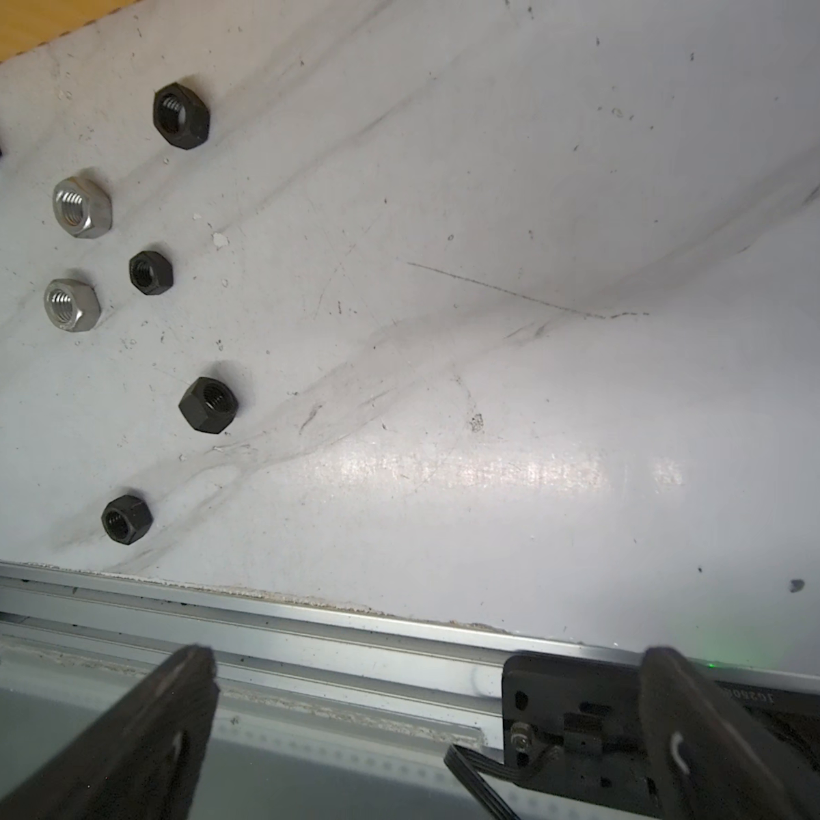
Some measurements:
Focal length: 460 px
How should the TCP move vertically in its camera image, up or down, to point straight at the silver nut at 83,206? The gripper should go up.
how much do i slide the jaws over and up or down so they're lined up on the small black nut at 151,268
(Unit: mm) About 137 millimeters left and 46 millimeters up.
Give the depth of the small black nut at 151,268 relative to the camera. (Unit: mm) Roughly 223 millimeters.
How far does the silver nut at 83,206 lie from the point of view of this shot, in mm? It's 223 millimeters away.
